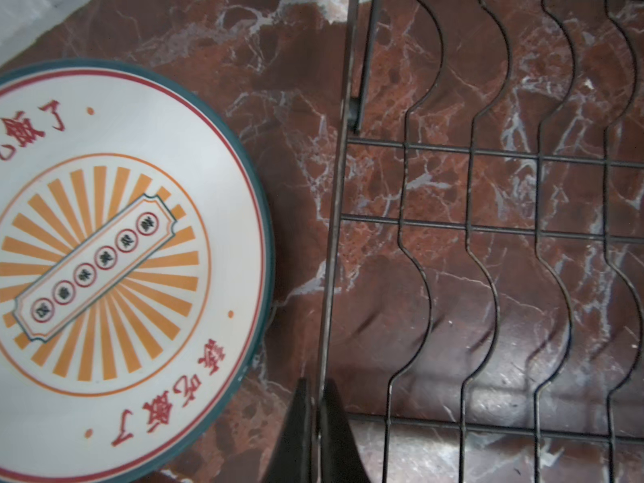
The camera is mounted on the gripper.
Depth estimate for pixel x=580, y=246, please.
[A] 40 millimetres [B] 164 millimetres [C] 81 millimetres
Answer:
[B] 164 millimetres
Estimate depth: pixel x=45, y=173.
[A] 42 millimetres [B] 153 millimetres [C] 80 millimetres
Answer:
[B] 153 millimetres
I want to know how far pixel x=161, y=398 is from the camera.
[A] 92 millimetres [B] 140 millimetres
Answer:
[B] 140 millimetres
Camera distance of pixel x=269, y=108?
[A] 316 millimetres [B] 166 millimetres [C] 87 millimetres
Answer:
[B] 166 millimetres
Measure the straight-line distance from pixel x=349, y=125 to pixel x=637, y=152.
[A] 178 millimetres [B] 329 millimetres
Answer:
[A] 178 millimetres
